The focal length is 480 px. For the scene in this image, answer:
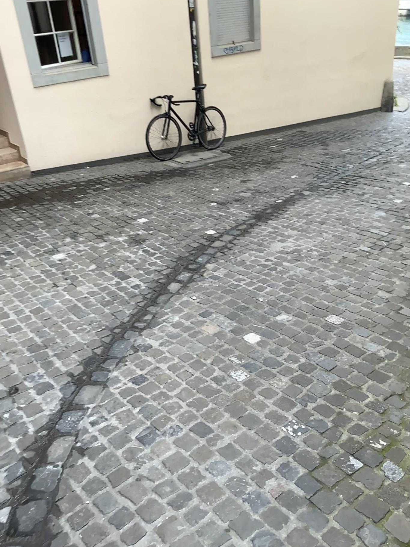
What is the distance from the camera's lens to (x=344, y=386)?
94.9 inches

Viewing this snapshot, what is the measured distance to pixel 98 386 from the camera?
2545 mm

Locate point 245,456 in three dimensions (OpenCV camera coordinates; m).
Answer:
(0.17, 0.76, 2.01)

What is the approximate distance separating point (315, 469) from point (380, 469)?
10.0 inches

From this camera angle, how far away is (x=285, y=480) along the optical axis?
1.88 meters

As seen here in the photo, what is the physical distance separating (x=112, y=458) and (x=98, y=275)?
1956 mm

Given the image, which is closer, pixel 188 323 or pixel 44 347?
pixel 44 347

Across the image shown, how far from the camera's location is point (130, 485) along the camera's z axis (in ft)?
6.31

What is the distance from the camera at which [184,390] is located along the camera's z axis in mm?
2462

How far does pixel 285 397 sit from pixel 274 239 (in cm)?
218

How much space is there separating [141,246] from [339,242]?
1756 millimetres

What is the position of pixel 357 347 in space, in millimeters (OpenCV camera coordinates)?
(868, 422, 2725)

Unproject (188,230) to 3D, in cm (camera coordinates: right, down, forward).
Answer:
(-16, -41, 459)

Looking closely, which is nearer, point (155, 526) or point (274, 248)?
point (155, 526)

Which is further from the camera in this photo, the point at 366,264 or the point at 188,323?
the point at 366,264

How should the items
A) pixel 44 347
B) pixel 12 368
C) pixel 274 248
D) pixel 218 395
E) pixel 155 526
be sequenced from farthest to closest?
pixel 274 248 → pixel 44 347 → pixel 12 368 → pixel 218 395 → pixel 155 526

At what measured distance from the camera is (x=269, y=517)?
1737 millimetres

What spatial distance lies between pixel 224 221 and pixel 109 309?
1810mm

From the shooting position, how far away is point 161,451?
2.07 meters

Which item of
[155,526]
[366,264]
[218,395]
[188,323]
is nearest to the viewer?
[155,526]

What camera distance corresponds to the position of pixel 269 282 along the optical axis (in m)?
3.56

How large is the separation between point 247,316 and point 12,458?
1604 millimetres

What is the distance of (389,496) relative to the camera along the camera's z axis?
178 cm
